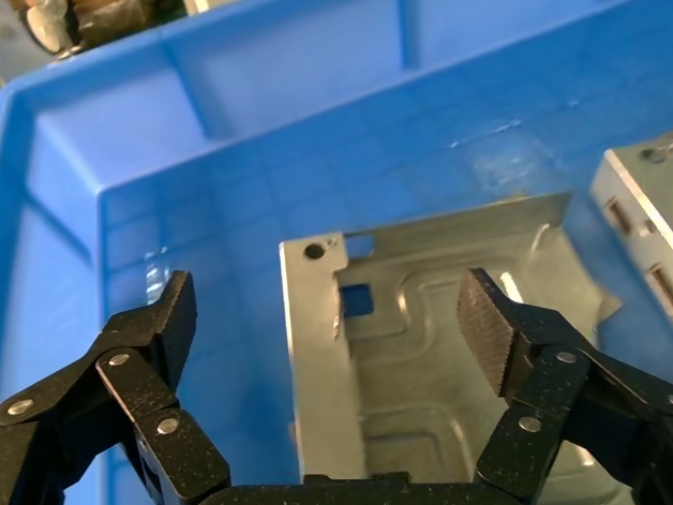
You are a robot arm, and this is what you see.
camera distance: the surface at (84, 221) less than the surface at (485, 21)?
yep
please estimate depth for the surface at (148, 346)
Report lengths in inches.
4.5 inches
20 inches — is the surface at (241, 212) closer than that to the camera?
yep
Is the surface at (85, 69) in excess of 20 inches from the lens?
nope
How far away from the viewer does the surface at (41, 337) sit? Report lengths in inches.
6.3 inches
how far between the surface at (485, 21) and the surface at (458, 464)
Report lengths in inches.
9.2 inches
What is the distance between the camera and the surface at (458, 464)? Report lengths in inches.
5.8 inches
